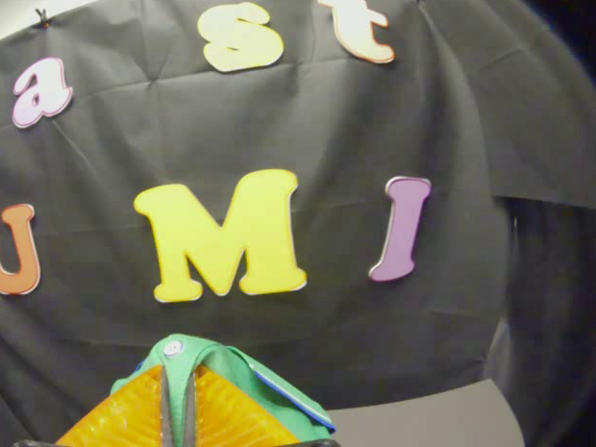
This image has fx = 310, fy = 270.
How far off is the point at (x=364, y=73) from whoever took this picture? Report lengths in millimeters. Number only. 647
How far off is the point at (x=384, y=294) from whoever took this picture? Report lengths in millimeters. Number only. 751
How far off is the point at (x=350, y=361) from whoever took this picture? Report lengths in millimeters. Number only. 775
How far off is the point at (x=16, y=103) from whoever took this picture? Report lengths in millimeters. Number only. 499
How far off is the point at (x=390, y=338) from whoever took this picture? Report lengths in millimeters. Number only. 782
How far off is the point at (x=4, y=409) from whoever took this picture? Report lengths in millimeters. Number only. 516
